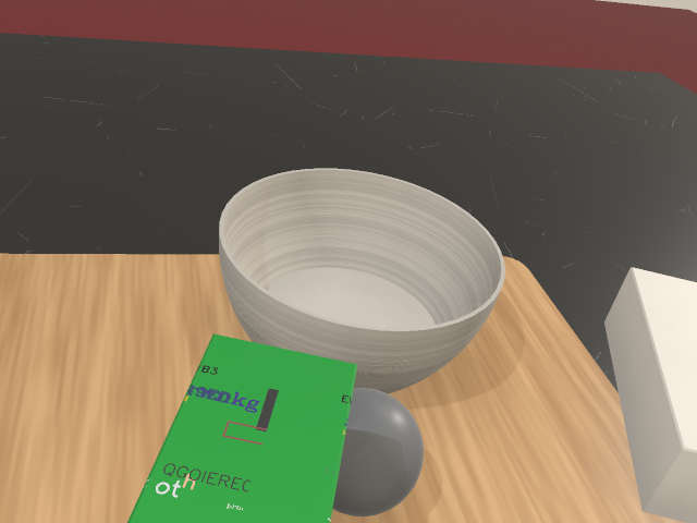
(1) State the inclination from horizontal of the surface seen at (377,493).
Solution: 77°
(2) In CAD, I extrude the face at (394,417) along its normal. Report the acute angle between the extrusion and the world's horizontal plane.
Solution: 68°
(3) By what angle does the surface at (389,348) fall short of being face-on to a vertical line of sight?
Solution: 84°
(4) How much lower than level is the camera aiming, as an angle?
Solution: 34°
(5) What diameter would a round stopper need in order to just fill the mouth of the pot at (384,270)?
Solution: 14 cm
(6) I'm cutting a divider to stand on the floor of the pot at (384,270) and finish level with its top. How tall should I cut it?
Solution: 6 cm
